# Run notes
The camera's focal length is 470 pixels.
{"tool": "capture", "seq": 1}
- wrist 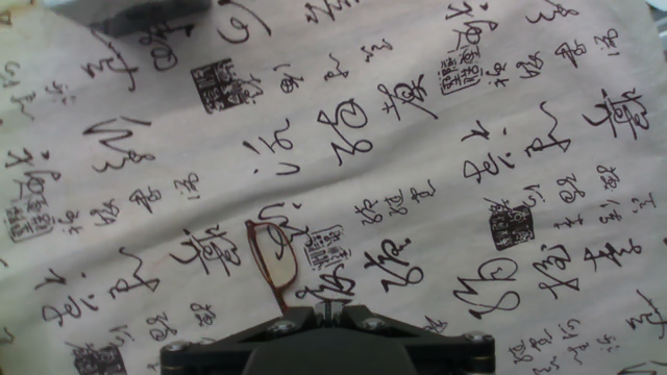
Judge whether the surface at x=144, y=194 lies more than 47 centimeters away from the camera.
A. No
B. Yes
A.
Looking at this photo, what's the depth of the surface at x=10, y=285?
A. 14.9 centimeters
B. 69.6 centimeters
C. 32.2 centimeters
C.
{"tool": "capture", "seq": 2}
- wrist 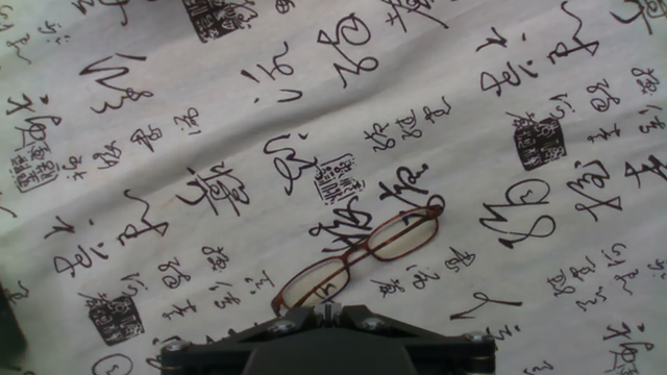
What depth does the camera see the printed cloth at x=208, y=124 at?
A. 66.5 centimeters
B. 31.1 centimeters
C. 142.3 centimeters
B.
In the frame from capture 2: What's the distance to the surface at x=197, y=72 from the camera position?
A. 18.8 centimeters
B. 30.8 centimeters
B.
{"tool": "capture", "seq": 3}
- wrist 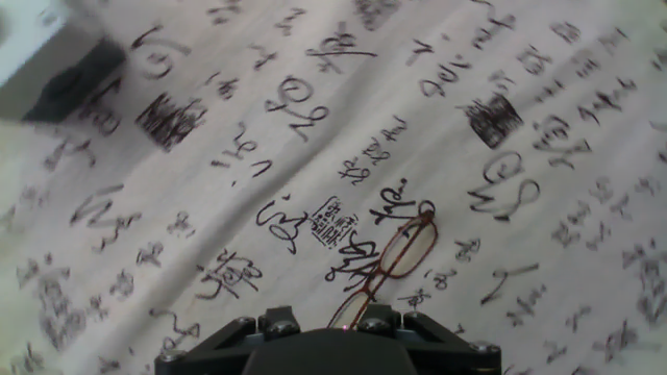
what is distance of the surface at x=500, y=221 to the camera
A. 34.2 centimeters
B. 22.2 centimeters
A.
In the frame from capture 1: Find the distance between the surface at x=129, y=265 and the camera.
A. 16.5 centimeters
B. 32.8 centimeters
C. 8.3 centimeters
B.
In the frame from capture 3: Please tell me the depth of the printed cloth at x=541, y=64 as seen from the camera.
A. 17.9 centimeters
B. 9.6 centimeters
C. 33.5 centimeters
C.
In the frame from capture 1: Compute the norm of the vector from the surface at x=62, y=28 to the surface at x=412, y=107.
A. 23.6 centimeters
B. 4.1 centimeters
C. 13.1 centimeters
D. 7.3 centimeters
A.
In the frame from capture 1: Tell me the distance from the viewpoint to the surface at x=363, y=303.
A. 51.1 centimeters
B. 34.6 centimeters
B.
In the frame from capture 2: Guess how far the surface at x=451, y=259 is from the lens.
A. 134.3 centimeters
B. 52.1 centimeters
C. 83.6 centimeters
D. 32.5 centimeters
D.
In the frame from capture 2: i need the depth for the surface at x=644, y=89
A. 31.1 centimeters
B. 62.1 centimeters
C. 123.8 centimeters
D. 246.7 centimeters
A.
